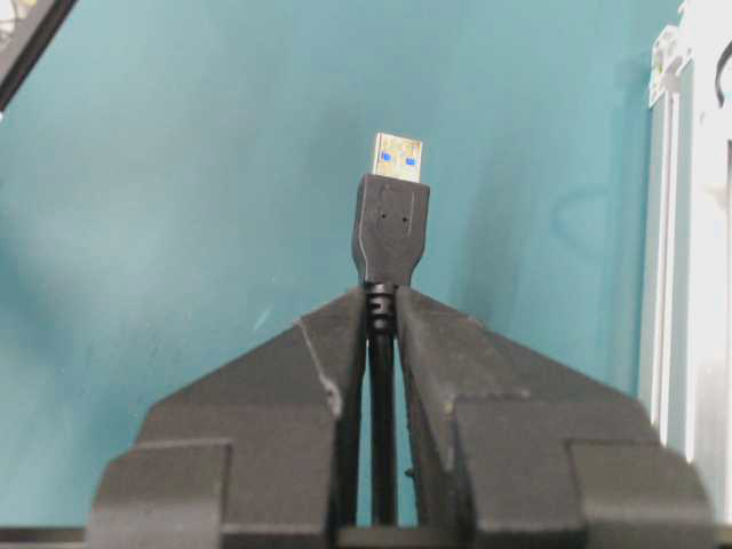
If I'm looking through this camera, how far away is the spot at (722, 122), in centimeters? Looks like 21.8 cm.
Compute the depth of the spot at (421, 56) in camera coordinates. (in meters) 0.252 m.
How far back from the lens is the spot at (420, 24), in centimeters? About 25.7 cm.
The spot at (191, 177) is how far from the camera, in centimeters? Roughly 22.1 cm.
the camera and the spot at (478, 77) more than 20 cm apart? Yes
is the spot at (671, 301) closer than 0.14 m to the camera No
